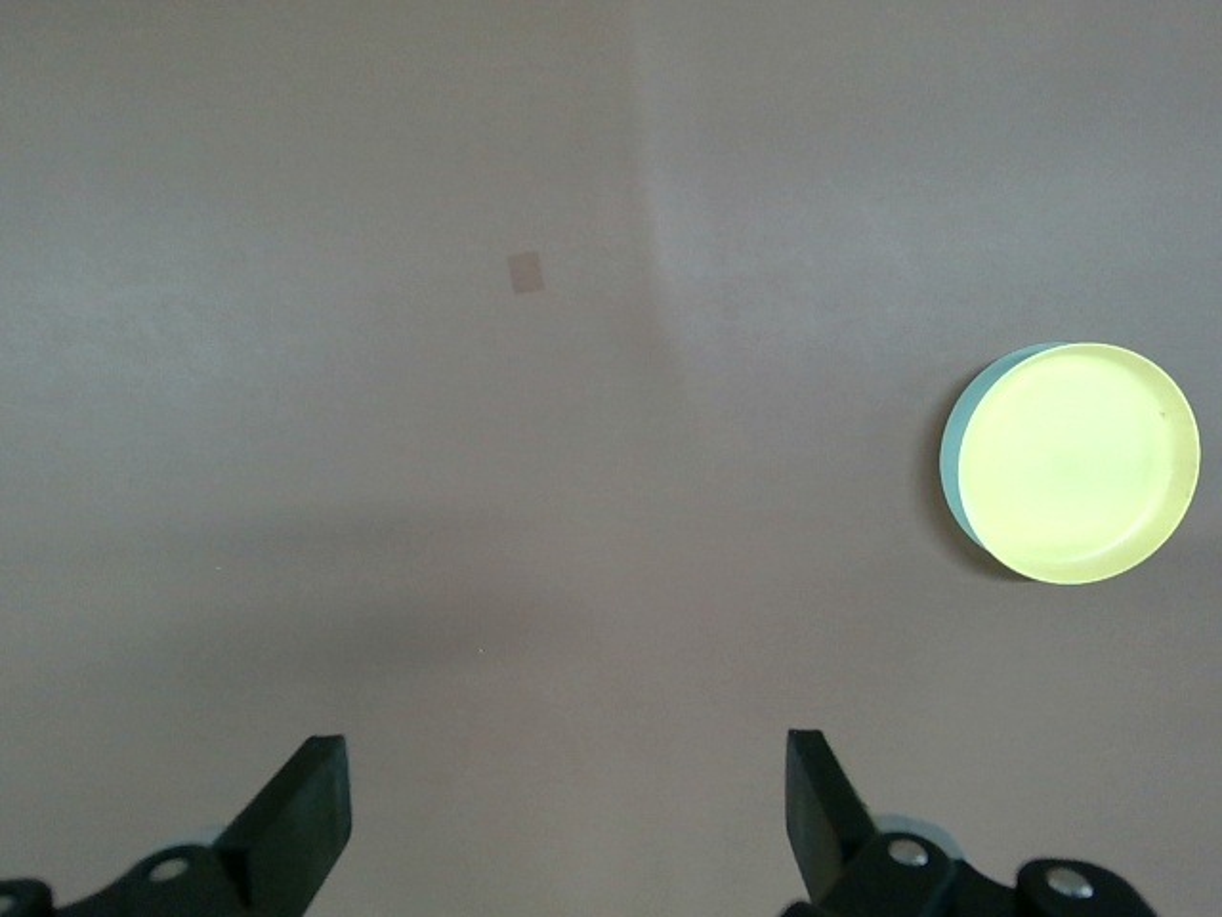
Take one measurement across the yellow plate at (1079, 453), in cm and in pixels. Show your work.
True span ≈ 18.7 cm
Opposite edges: (1078, 344), (1078, 581)
Apparent span = 581 − 344 = 237 px
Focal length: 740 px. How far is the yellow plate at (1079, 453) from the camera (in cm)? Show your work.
Distance from the camera = focal length × true span ÷ apparent span = 740 × 18.7 ÷ 237 = 58.4 cm
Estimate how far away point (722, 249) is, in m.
0.57
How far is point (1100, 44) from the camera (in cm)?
55.3
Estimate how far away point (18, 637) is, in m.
0.60
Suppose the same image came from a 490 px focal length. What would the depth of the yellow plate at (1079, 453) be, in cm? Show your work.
Distance from the camera = focal length × true span ÷ apparent span = 490 × 18.7 ÷ 237 = 38.7 cm
